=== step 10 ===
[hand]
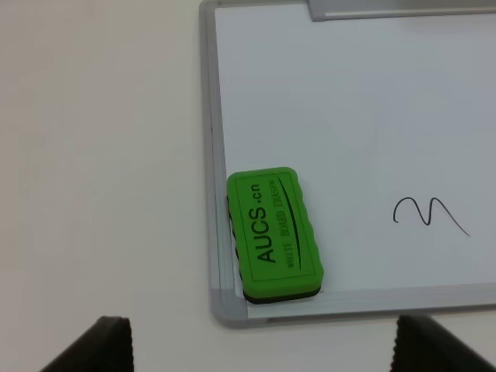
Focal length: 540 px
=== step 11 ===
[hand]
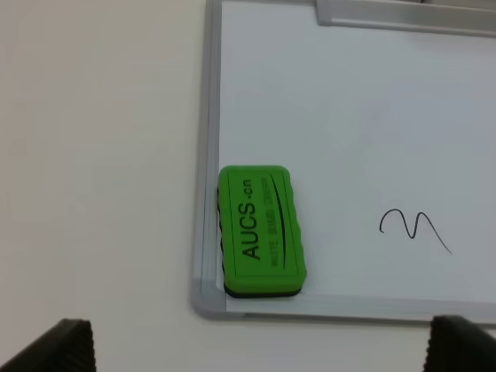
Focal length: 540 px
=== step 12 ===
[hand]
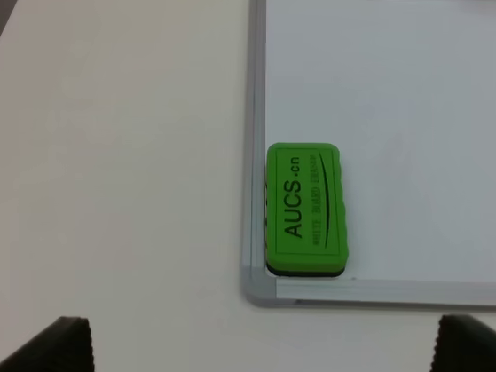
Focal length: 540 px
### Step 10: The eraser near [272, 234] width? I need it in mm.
Probably around 58 millimeters.

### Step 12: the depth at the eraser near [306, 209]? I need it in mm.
It's 397 millimeters away.

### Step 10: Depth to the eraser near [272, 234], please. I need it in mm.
The camera is 403 millimeters from the eraser near [272, 234].

